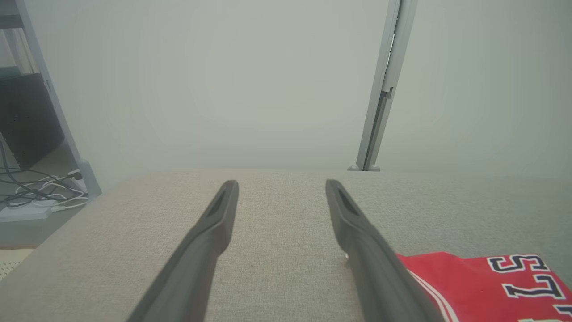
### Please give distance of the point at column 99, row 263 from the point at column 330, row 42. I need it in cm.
Approximately 65.6 centimeters

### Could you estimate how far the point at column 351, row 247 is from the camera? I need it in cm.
Approximately 7.5 centimeters

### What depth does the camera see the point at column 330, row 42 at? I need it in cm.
Approximately 58.2 centimeters

